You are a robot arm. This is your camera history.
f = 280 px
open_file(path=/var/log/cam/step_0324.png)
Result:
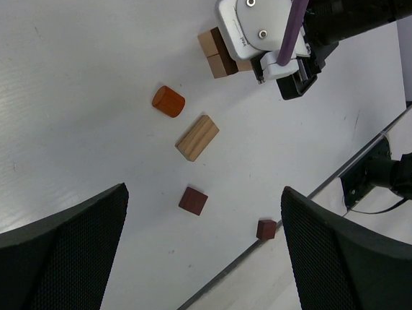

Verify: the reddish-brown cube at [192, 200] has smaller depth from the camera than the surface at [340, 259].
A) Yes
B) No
B
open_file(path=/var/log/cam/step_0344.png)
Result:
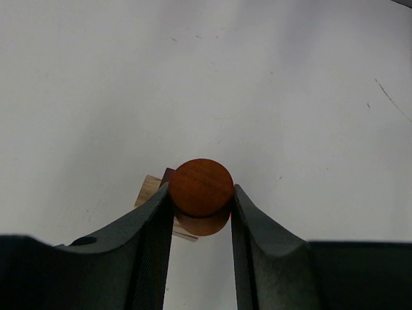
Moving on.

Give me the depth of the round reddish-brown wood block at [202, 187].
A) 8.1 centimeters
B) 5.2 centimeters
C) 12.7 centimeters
C
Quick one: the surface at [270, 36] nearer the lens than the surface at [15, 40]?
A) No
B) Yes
A
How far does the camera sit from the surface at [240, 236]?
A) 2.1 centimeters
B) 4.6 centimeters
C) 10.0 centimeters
C
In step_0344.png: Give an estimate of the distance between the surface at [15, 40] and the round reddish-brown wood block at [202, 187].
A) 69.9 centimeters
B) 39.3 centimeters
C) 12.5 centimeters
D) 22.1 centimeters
B
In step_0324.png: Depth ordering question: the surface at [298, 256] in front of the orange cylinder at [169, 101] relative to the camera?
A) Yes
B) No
A
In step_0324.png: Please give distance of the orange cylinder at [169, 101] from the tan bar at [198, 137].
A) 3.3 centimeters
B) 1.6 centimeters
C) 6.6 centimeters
C
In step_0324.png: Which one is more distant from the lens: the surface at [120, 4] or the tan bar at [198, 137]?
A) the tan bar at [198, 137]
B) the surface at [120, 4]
A
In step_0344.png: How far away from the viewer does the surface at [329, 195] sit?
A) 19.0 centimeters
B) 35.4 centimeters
B
